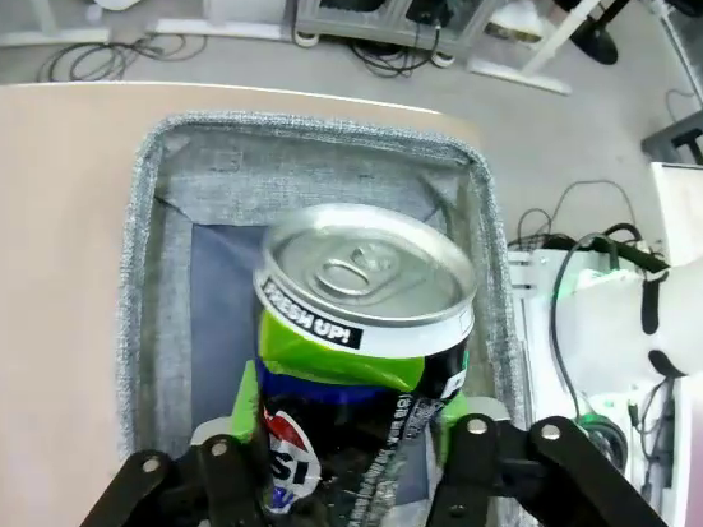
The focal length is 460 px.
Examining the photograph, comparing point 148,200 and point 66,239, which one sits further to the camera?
point 66,239

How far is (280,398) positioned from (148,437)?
7.43 inches

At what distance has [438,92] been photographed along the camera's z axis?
1.586 meters

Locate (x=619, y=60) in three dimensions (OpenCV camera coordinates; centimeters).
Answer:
(147.0, -109.3, 204.5)

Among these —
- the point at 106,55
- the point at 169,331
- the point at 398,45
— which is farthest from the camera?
the point at 398,45

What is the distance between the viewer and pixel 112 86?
0.328 metres

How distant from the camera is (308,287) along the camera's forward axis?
0.101m

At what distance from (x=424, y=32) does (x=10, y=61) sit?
4.737ft

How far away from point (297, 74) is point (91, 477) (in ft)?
4.633

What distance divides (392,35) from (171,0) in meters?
0.781

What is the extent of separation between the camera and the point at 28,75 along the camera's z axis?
3.654 feet

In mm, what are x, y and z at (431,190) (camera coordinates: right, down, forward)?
(60, -54, 338)

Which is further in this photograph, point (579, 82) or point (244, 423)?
point (579, 82)

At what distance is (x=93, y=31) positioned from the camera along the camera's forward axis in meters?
1.196

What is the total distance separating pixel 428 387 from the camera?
0.102 metres

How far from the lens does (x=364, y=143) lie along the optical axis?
0.958 ft

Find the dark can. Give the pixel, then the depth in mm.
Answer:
(360, 340), 96 mm

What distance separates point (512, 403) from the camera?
26.1 cm
